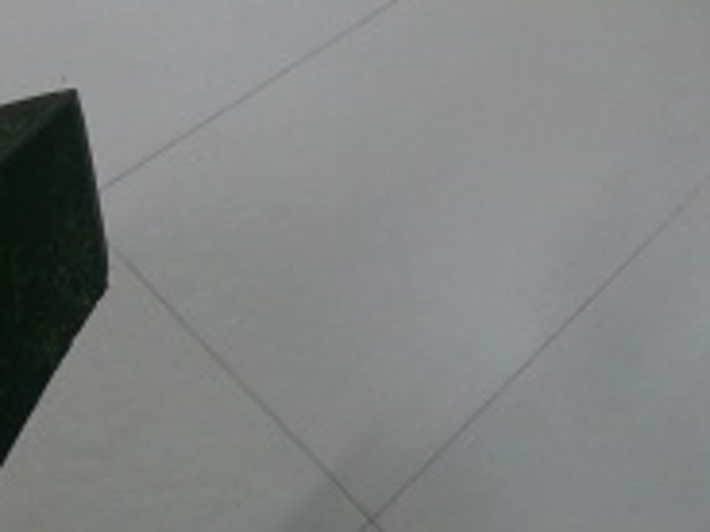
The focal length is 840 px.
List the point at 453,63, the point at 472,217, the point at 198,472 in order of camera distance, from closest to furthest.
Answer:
the point at 198,472 → the point at 472,217 → the point at 453,63

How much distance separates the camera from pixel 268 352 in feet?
0.520

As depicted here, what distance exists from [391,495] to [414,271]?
0.147 feet

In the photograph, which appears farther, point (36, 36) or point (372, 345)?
point (36, 36)

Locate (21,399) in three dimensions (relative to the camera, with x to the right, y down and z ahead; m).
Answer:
(-0.031, 0.012, 0.084)

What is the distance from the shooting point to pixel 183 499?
5.68 inches

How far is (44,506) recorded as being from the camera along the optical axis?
14.5 centimetres

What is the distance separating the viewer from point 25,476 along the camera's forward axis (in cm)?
14.8

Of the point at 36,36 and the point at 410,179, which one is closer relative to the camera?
the point at 410,179

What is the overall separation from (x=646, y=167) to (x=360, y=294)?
0.228ft

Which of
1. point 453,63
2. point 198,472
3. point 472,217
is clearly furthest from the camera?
point 453,63

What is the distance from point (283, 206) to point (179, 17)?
6.9 centimetres

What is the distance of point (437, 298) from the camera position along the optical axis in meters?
0.163

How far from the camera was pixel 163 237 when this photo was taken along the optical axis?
0.175 metres

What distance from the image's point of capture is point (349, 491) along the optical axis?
0.143 m

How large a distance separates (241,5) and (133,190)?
63 millimetres

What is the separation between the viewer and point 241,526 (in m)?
0.141

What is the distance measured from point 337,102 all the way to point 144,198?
0.048 m

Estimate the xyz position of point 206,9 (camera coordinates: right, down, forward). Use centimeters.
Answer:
(-3.8, -6.6, 21.5)

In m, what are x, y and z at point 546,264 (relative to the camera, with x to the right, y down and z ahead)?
(0.038, 0.000, 0.166)

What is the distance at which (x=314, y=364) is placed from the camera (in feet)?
0.514

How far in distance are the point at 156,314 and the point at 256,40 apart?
79 mm
